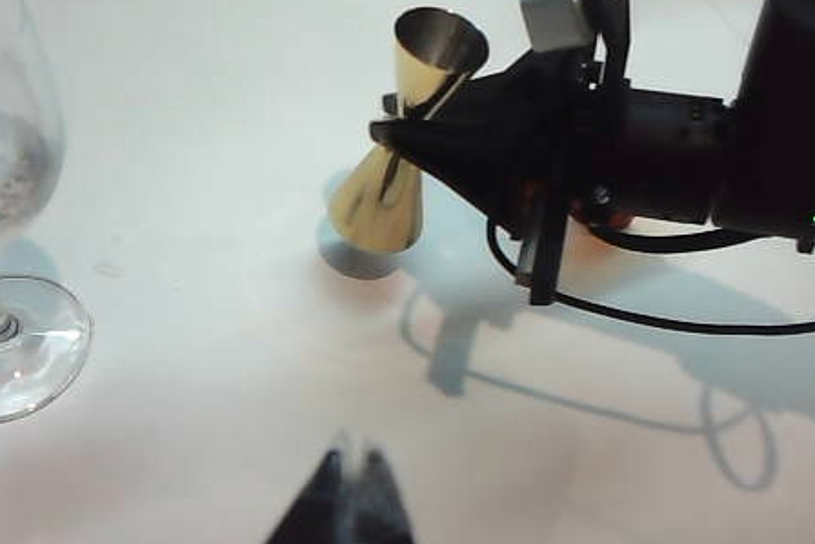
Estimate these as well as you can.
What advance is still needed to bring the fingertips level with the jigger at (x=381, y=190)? Still 29.2 cm.
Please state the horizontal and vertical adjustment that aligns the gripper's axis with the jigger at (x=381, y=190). It's 2.0 cm left and 14.1 cm down in the gripper's frame.
